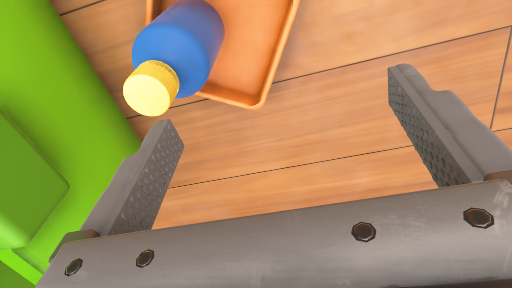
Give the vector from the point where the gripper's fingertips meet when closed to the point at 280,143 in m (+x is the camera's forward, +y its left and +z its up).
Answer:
(0.207, -0.020, -0.017)

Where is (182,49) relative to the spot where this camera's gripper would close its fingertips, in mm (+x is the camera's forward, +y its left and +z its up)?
(40, 58, 45)

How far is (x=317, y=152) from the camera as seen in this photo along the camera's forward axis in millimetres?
365

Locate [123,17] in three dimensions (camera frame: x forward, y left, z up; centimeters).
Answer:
(28.0, 12.5, 12.0)

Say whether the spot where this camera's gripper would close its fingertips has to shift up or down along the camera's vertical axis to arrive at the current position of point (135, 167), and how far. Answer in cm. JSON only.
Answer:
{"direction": "down", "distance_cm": 2.7}

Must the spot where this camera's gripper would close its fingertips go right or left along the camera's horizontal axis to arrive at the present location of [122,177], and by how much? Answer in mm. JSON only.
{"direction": "left", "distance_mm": 66}

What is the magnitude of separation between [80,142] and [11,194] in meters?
0.097

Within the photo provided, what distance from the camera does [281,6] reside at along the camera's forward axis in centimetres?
26.0

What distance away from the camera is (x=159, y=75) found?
170 mm

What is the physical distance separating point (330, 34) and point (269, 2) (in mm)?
65

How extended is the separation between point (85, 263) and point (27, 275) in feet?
0.934

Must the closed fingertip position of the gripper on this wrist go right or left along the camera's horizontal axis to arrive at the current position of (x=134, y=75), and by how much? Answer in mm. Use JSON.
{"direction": "left", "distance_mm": 78}

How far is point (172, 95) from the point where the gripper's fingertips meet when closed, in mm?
65

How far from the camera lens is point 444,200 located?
60mm

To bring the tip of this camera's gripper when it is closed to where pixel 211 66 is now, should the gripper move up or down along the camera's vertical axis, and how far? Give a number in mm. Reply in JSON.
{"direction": "up", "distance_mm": 41}

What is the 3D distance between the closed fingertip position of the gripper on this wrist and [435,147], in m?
0.078

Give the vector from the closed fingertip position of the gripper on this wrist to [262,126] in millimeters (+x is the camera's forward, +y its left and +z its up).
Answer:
(193, 2, 3)

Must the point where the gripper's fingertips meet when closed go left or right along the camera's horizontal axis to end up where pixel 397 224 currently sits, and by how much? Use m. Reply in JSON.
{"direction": "right", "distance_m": 0.019}

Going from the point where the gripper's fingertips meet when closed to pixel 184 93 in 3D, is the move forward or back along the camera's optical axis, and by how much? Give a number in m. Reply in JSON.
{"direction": "forward", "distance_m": 0.060}

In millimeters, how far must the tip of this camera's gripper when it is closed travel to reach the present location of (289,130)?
197
